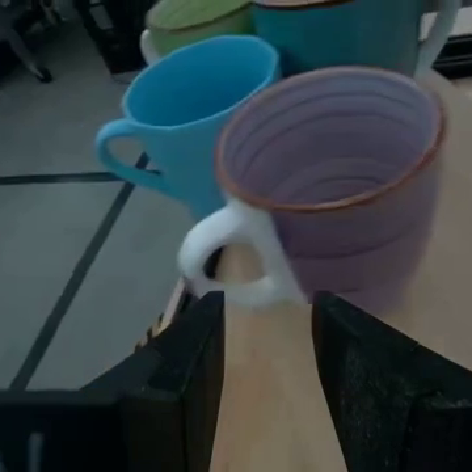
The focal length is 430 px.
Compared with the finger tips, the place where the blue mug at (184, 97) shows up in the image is higher.
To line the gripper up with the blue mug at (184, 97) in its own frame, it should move 44 millimetres to the left and 49 millimetres up.
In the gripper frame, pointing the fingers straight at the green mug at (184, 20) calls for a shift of 45 millimetres to the left and 95 millimetres up.
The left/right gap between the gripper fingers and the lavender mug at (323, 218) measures 17 millimetres to the right.
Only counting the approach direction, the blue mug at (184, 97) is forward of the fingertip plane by 179 millimetres.
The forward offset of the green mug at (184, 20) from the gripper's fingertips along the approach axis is 207 millimetres.
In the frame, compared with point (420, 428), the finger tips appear higher.
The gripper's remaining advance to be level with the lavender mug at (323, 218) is 34 millimetres.
